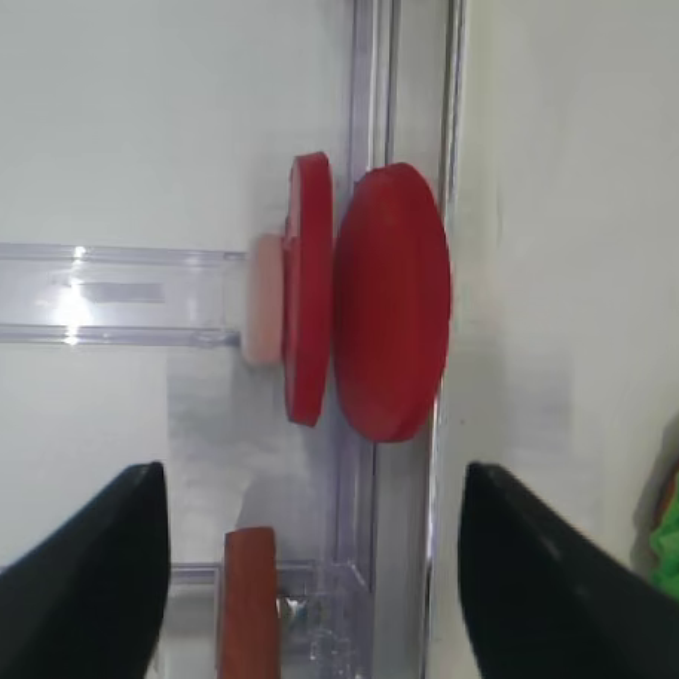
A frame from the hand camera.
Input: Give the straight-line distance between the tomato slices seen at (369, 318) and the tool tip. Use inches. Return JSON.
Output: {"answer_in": 3.4}
